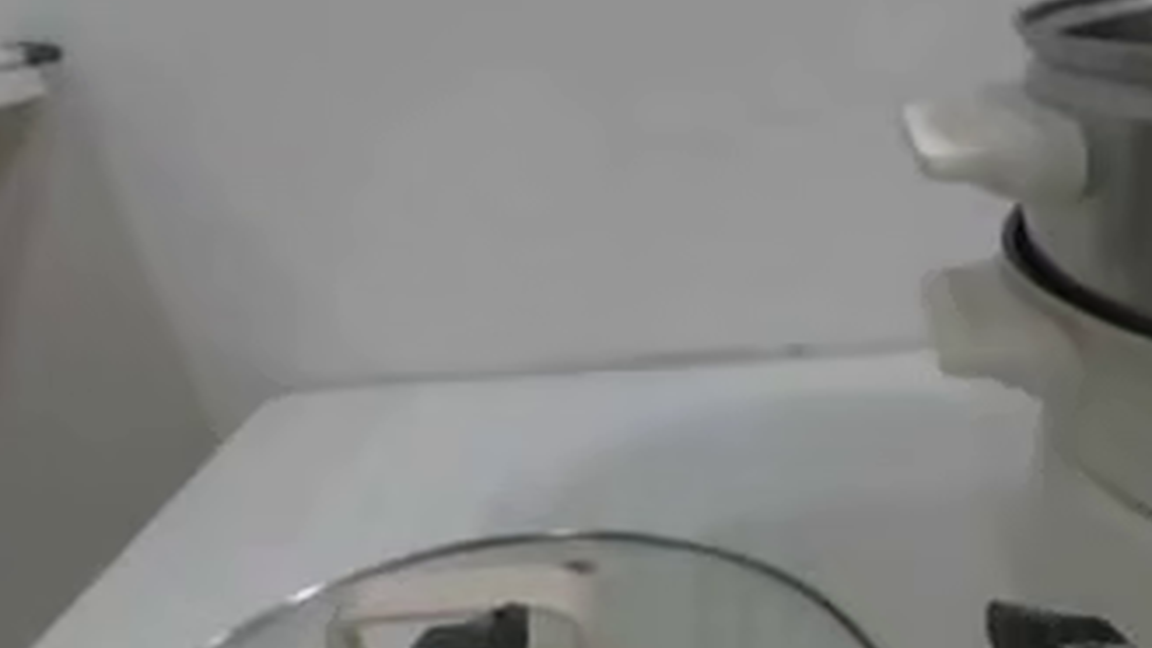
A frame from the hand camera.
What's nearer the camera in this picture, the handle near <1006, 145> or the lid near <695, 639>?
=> the handle
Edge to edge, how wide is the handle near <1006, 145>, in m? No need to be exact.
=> ~0.05 m
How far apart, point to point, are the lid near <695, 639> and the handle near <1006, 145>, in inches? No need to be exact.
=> ~9 in
